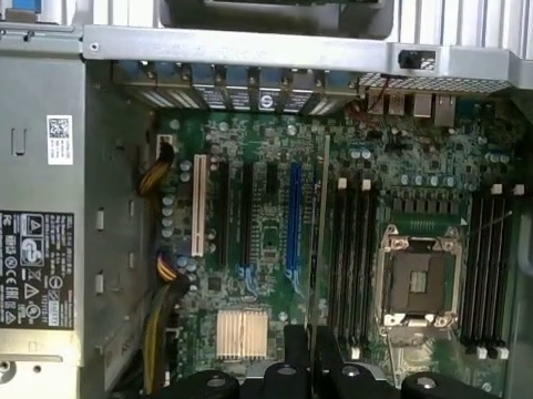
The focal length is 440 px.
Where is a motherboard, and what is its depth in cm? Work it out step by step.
Position in the image: (340, 221)
Endpoints: (157, 230), (510, 246)
Span in pixels = √((510 - 157)² + (246 - 230)²) = 353 px
True span ≈ 31.3 cm
Distance = focal length · true span / span in pixels = 440 · 31.3 / 353 = 39.0 cm
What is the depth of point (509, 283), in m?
0.397
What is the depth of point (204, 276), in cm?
38.5
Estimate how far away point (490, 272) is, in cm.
39.1
